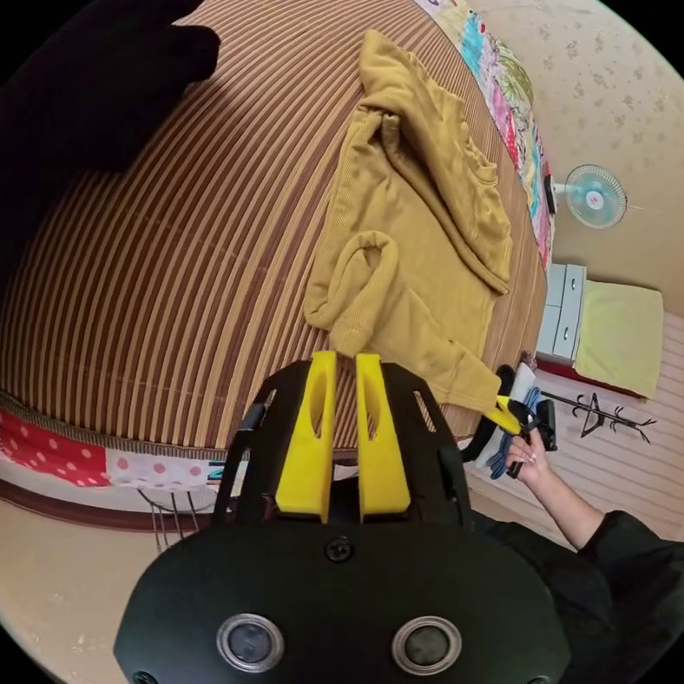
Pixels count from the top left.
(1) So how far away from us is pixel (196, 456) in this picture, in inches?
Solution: Roughly 8.7 in.
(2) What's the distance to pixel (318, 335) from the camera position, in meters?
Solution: Roughly 0.295 m.
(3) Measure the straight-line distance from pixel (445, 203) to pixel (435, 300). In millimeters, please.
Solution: Roughly 177 mm.
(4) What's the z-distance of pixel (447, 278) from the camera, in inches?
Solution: Roughly 17.0 in.
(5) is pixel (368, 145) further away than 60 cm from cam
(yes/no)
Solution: No.
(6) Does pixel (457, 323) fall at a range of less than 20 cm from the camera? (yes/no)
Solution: No.
